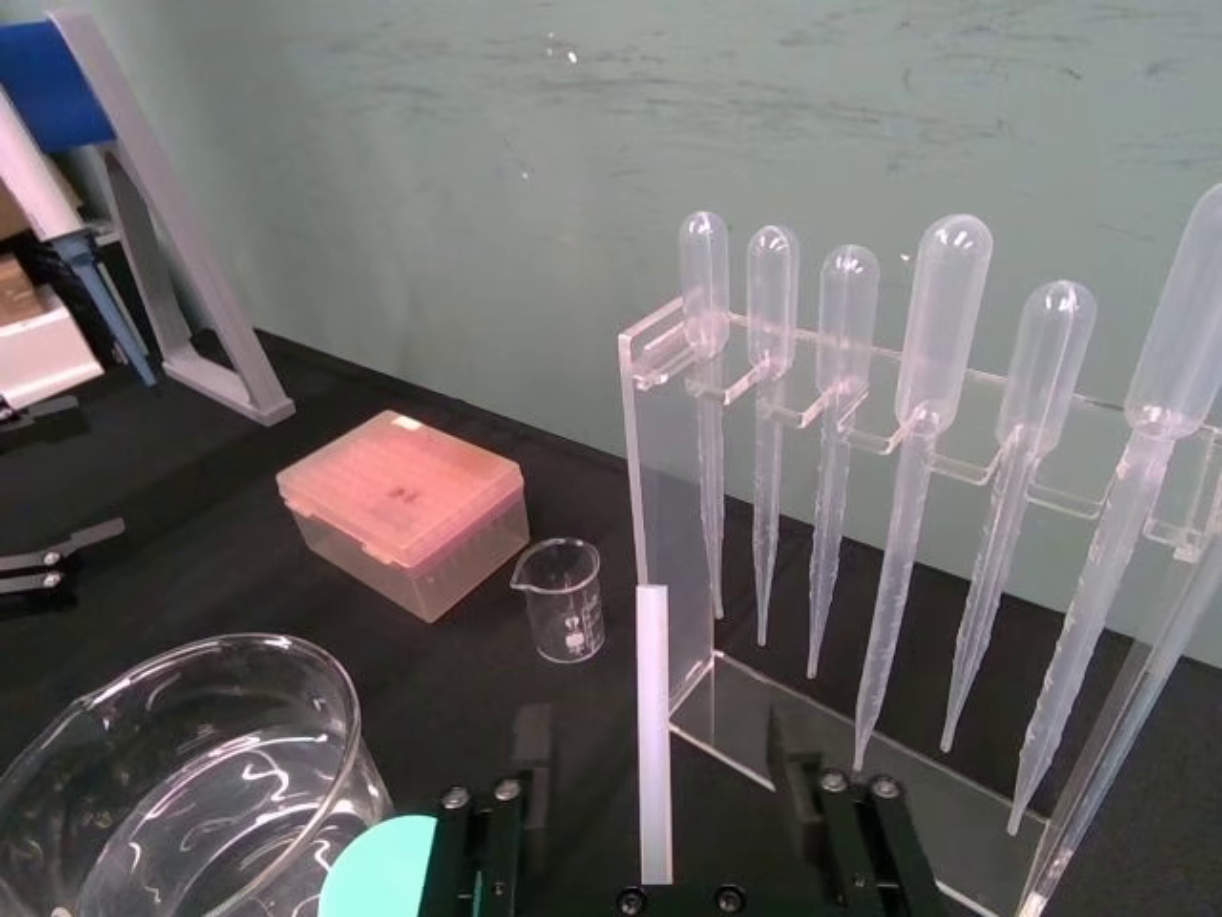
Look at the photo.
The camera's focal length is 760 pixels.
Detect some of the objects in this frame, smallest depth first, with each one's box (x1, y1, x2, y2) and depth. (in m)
1. clear plastic pipette: [941, 281, 1096, 751], 0.149 m
2. clear plastic pipette: [1008, 185, 1222, 833], 0.149 m
3. clear plastic pipette: [853, 214, 993, 772], 0.153 m
4. mint green round object: [319, 816, 435, 917], 0.166 m
5. clear plastic pipette: [806, 245, 880, 678], 0.175 m
6. clear plastic pipette: [747, 225, 800, 646], 0.190 m
7. clear plastic pipette: [680, 212, 729, 619], 0.203 m
8. large glass bowl: [0, 634, 391, 917], 0.240 m
9. clear acrylic rack: [619, 298, 1222, 917], 0.329 m
10. small glass beaker: [510, 539, 605, 663], 0.366 m
11. pink pipette tip box: [277, 411, 529, 623], 0.382 m
12. gray plastic stand: [50, 11, 294, 426], 0.490 m

